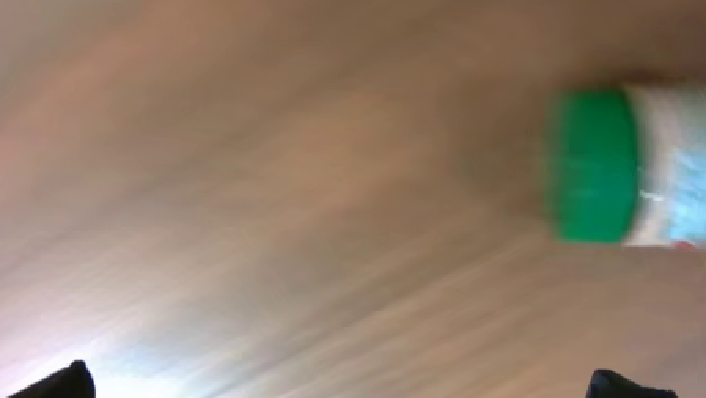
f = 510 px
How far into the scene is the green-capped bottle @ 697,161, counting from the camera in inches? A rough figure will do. 7 inches.
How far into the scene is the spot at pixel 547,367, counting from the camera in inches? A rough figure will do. 10 inches.
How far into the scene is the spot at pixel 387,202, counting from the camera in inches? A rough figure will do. 10 inches.
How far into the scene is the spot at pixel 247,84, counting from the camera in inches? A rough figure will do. 11 inches.
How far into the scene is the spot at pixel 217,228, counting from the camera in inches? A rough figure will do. 11 inches.
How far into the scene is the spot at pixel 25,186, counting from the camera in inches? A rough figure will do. 12 inches.
